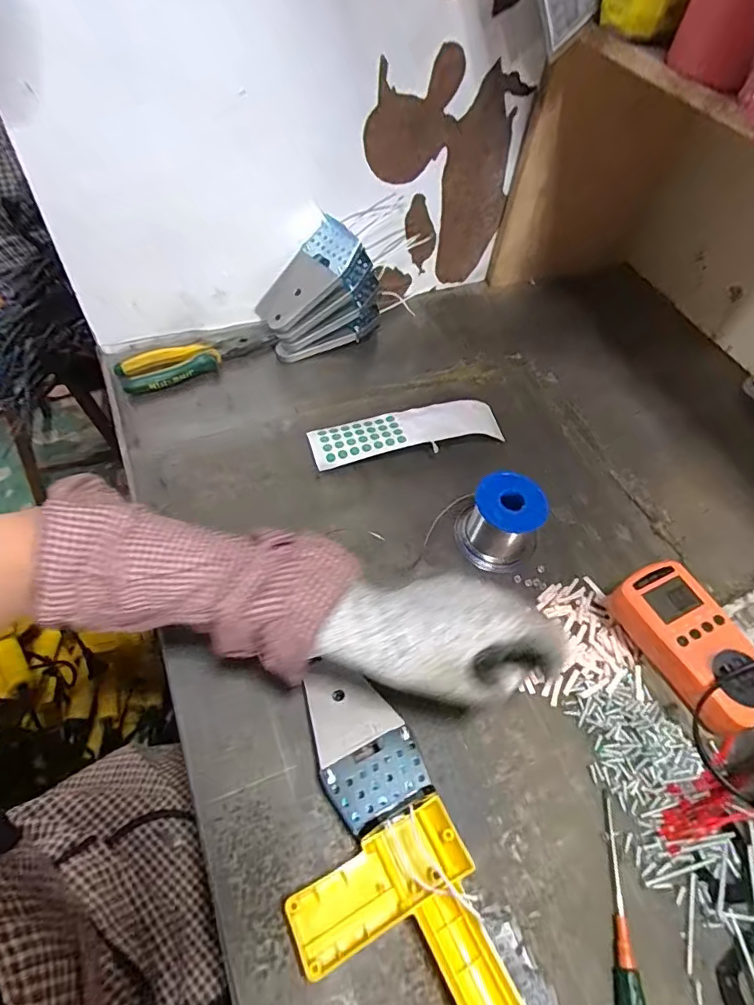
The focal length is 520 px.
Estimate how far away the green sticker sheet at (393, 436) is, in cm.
57.4
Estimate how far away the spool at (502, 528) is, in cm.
48.6
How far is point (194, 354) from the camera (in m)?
0.605
